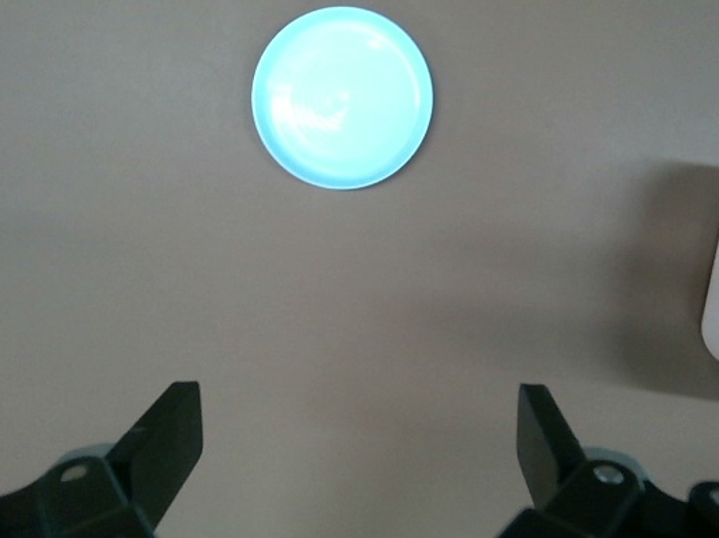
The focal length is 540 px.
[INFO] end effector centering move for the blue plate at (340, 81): 0.045 m to the left and 0.163 m up
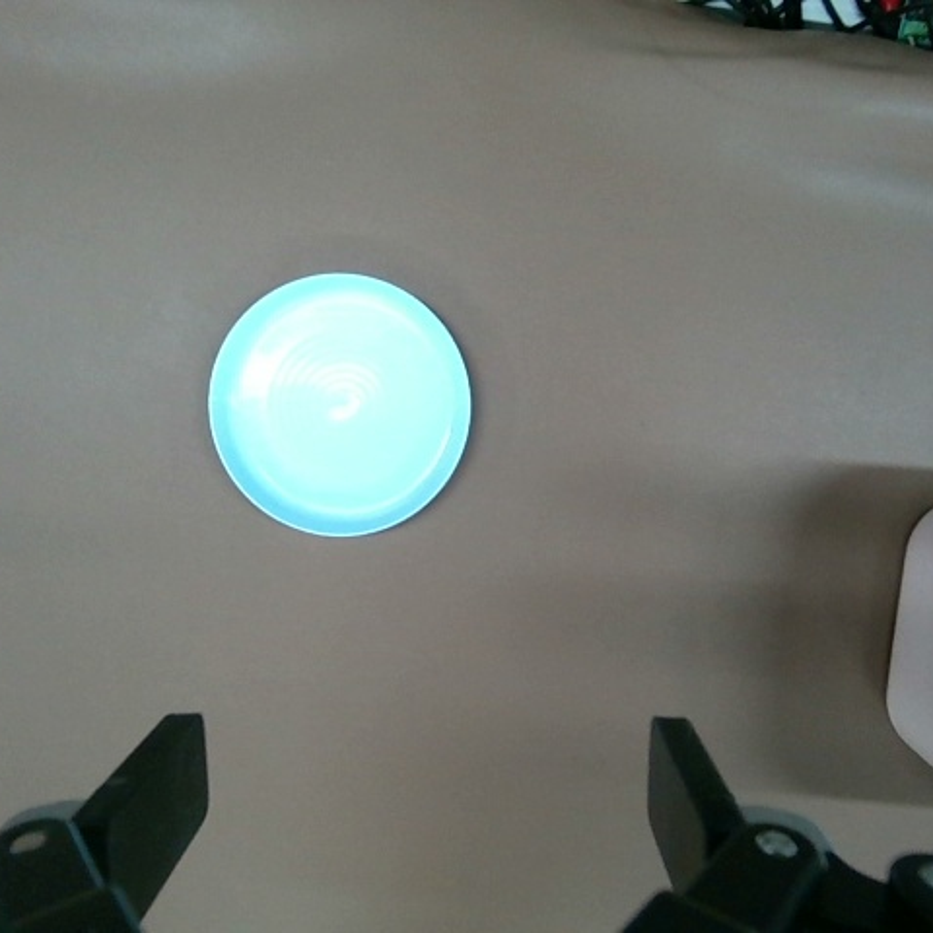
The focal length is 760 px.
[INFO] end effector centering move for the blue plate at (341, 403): 0.087 m to the left and 0.080 m up
